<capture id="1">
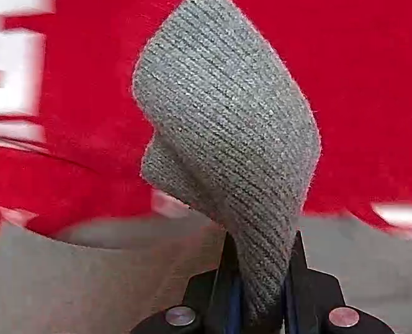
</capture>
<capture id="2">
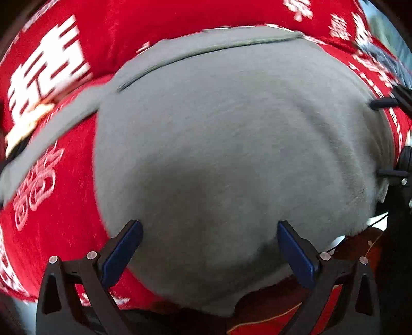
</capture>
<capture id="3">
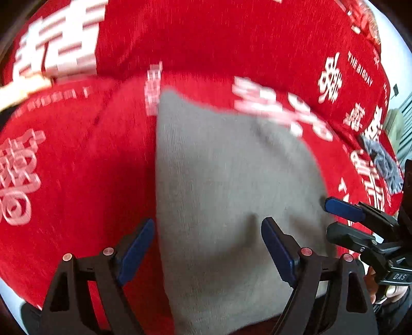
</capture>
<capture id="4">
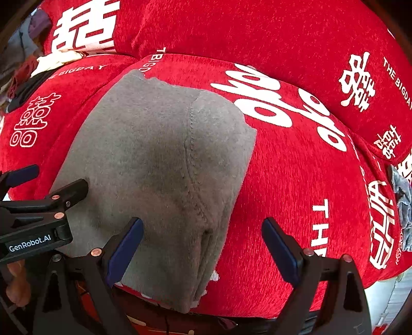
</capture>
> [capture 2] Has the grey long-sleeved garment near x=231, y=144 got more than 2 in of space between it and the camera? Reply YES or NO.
YES.
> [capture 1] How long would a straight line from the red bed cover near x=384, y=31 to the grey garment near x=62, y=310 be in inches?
It comes to 13.4 in.
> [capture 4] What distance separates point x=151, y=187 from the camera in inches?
Looks like 5.0 in.
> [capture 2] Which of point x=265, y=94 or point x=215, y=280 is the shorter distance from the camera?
Point x=215, y=280 is in front.
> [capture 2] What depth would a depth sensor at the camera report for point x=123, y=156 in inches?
Around 4.9 in.
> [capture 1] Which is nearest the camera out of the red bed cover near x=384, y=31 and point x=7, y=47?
It's the red bed cover near x=384, y=31.
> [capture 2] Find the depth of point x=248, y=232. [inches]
The depth is 3.7 in.
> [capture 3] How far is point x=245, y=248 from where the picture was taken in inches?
4.9 in, roughly.
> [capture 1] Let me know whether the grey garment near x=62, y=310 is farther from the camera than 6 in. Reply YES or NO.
YES.
